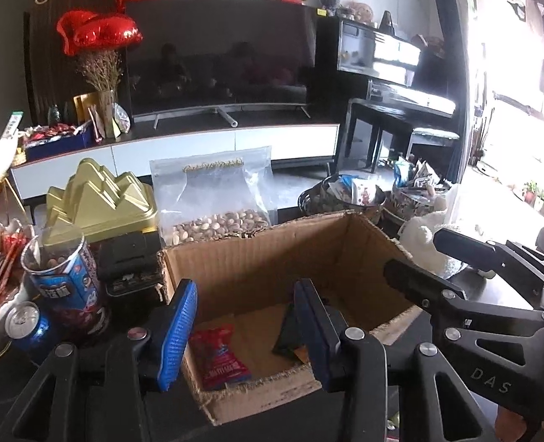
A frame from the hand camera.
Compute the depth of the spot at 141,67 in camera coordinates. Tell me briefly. I'd say 43.6 in.
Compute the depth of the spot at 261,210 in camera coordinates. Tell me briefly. I'd say 19.0 in.
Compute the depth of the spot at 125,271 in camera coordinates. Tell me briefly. I'd say 11.6 in.
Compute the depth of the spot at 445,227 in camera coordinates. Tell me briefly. I'd say 15.9 in.
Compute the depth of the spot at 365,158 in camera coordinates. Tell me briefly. I'd say 81.7 in.
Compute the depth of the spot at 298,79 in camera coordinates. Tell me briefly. I'd say 59.7 in.
